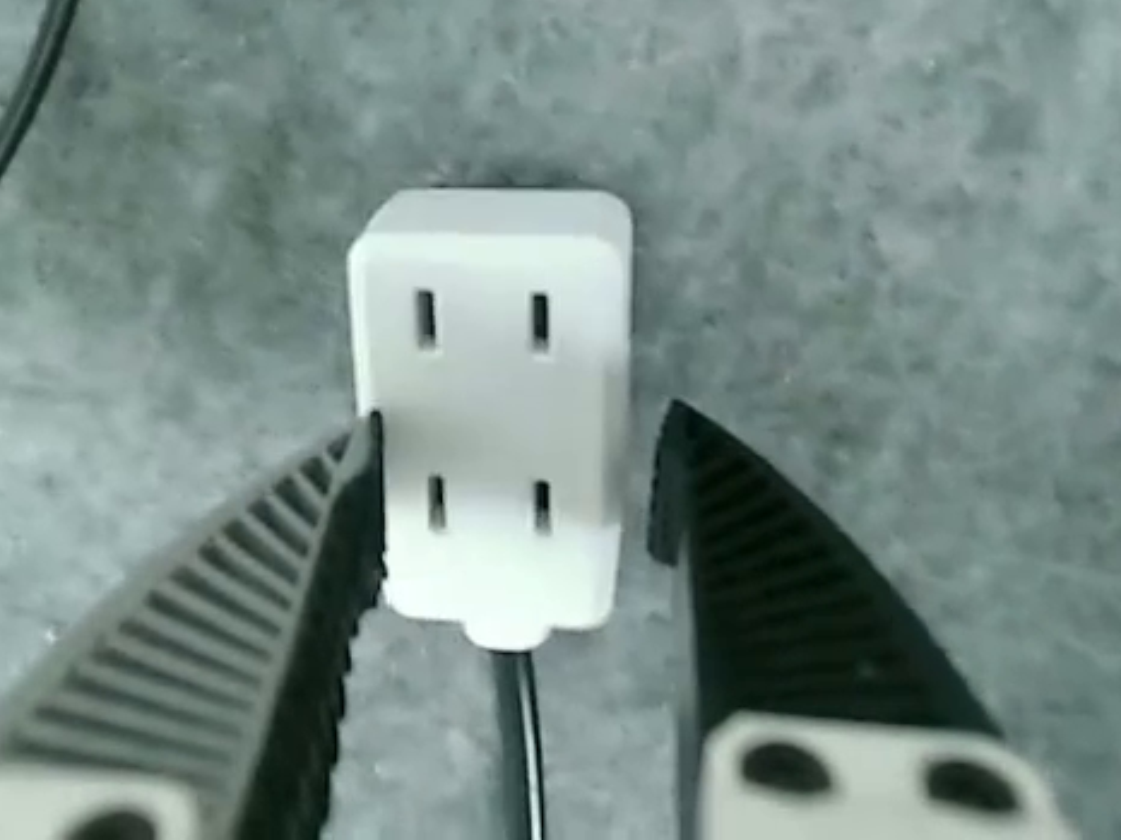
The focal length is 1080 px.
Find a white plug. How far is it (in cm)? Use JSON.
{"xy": [491, 297], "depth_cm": 12.2}
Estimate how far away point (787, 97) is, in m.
0.125
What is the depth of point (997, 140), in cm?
12.3
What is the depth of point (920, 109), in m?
0.123
